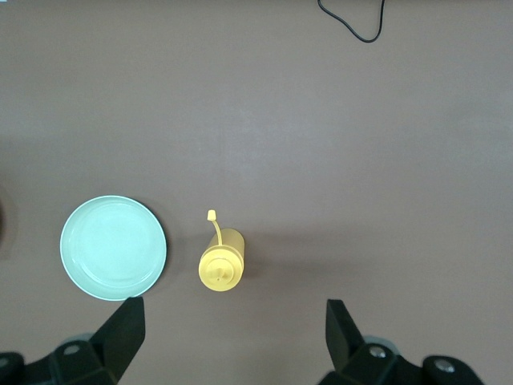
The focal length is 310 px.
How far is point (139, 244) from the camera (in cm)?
58.7
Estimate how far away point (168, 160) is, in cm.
58.7
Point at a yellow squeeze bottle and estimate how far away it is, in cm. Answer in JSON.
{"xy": [221, 262], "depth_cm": 42.4}
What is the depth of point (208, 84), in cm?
57.9
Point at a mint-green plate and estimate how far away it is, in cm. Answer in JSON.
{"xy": [113, 238], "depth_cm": 58.7}
